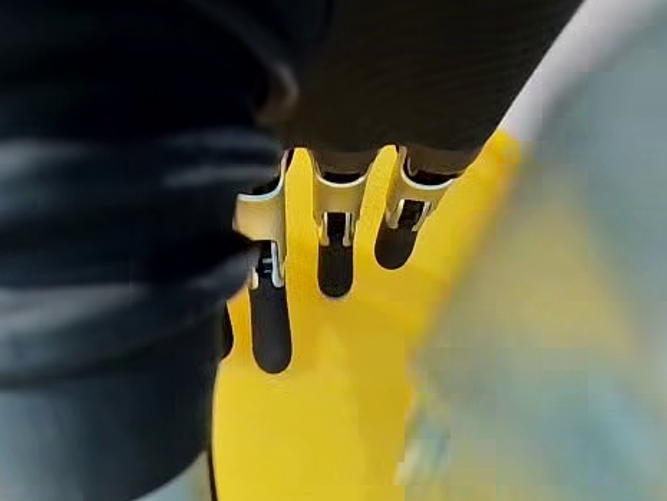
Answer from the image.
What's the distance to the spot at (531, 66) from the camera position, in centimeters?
~7.3 centimeters
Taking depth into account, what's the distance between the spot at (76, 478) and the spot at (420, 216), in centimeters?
~11.4 centimeters
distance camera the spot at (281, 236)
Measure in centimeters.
~13.6 centimeters
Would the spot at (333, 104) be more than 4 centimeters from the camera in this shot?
yes
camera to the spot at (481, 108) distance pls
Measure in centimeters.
~7.6 centimeters
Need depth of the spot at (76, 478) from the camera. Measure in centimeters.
~5.1 centimeters
